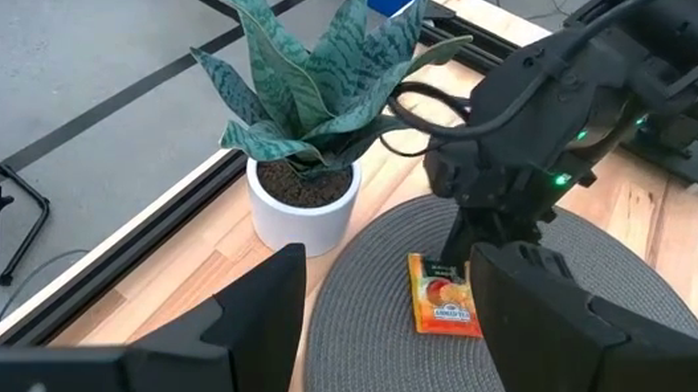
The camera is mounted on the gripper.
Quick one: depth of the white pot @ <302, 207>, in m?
0.341m
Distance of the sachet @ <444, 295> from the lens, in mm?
378mm
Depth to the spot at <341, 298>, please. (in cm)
37.3cm
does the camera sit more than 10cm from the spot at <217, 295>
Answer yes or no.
No
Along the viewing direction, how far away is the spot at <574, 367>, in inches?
2.6in
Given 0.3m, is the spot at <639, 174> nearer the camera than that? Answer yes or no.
No
